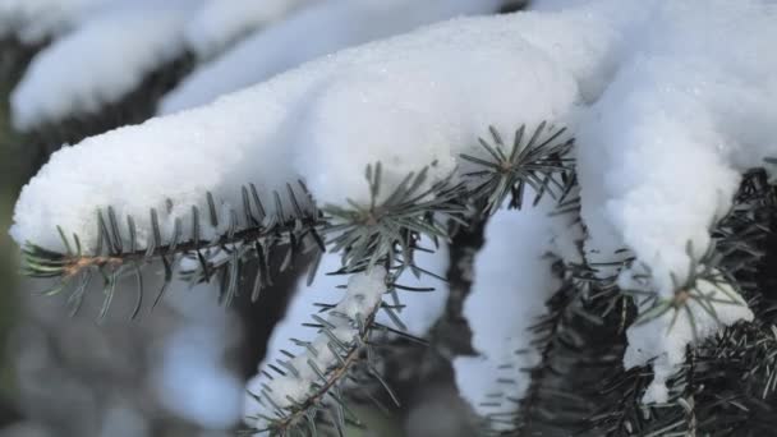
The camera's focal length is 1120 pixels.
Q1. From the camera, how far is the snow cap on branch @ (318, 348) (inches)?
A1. 15 inches

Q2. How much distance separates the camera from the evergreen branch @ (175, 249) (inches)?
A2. 14 inches

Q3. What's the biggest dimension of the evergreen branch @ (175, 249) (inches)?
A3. 4 inches

